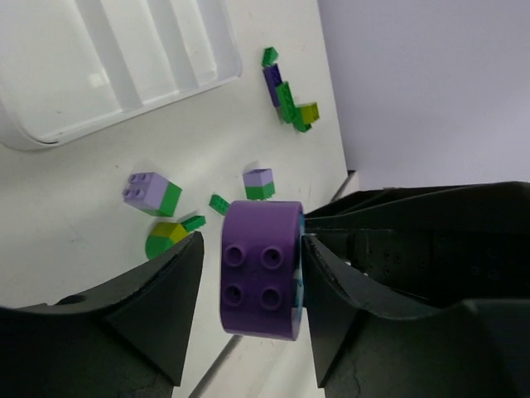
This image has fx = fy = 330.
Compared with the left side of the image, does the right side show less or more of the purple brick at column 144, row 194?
less

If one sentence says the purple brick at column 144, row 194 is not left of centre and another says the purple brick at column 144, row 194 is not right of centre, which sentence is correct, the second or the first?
the second

